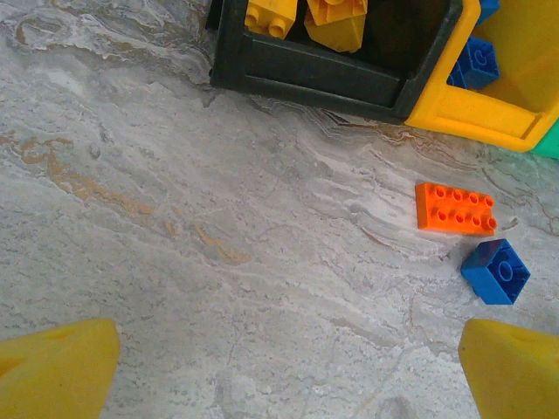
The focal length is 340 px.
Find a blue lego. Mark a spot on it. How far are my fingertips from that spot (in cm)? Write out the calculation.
Where the fingertips would meet: pixel (288, 338), depth: about 9.3 cm
Blue lego: pixel (495, 271), depth: about 22.4 cm
Forward = object depth - fingertip depth = 22.4 - 9.3 = 13.1 cm
Right of the fingertips: about 13.8 cm
Down from the fingertips: about 0.6 cm
Distance = sqrt(forward^2 + right^2 + down^2) = sqrt(13.1^2 + 13.8^2 + 0.6^2) = 19.0 cm
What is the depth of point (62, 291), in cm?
14.6
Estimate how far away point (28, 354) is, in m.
0.07
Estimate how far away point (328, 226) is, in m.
0.21
